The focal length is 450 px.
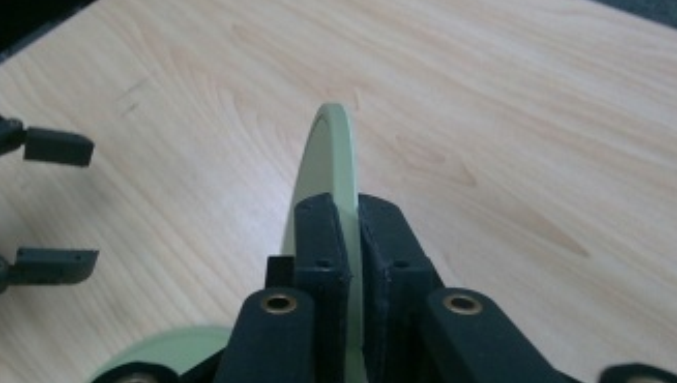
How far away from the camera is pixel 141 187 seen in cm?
31.6

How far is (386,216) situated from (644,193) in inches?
9.24

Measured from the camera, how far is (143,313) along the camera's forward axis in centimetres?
26.4

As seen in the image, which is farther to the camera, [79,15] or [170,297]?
[79,15]

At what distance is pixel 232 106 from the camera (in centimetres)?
34.6

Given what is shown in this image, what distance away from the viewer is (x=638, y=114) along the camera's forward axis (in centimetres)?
29.9

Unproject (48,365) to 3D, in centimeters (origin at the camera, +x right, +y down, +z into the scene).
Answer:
(-17.4, 10.4, 25.3)

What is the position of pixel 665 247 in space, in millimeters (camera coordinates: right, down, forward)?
(174, 30, 252)

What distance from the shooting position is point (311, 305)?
0.071m

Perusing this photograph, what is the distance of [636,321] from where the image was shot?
0.233 meters

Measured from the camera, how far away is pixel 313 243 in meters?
0.086

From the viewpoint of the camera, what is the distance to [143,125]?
349mm

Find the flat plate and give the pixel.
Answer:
(154, 359)

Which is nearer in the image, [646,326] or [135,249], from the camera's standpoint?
[646,326]

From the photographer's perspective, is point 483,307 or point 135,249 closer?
point 483,307

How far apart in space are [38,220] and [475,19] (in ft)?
1.196

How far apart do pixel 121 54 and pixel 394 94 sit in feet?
0.835

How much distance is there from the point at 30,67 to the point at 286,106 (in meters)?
0.270
